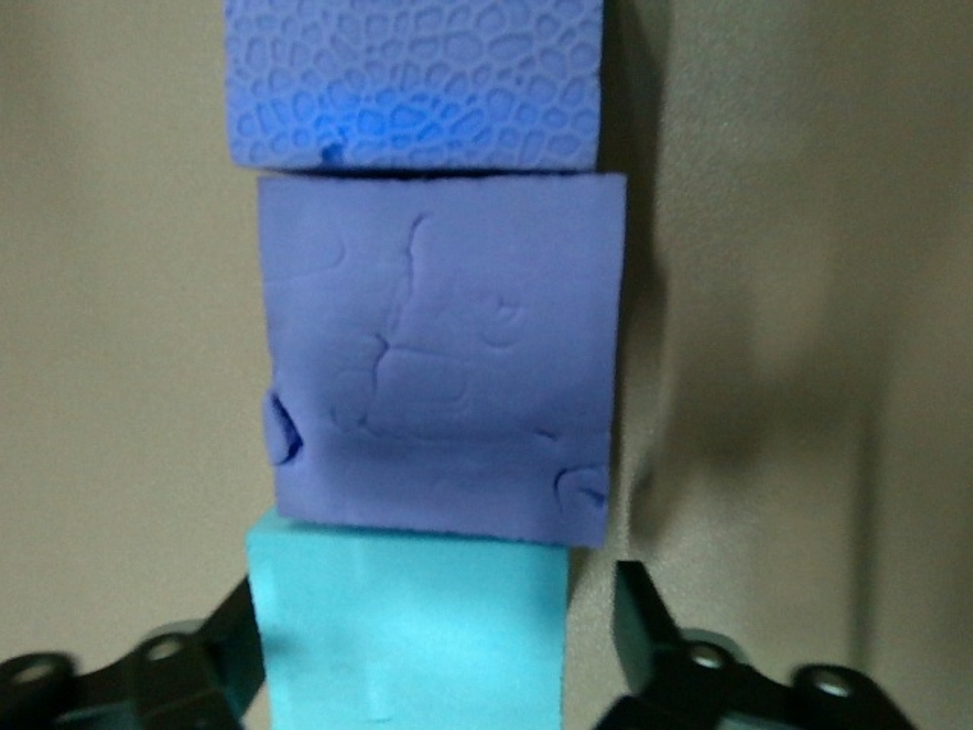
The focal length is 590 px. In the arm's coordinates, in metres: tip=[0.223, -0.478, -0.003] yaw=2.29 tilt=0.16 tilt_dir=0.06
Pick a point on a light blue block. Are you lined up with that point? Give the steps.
Light blue block: pixel (411, 631)
Where the gripper would land: (457, 581)
Error right in the picture ≈ 0.002 m
Error up in the picture ≈ 0.025 m (measured parallel to the ground, though from here the point appears below the landing spot)
Picture right, in the arm's axes = (cos(yaw), sin(yaw)) = (cos(2.29), sin(2.29)) = (-0.659, 0.752)
Picture up, in the arm's axes = (-sin(yaw), cos(yaw)) = (-0.752, -0.659)
Move = error right · picture right + error up · picture up = 0.002 · (-0.659, 0.752) + 0.025 · (-0.752, -0.659) = (-0.020, -0.015) m
Goal = tip + move = (0.223, -0.478) + (-0.020, -0.015) = (0.203, -0.493) m
Length of the move = √((-0.020)² + (-0.015)²) = 0.025 m
Lined up (within 0.02 m)? 0.025 ≥ 0.02, so no
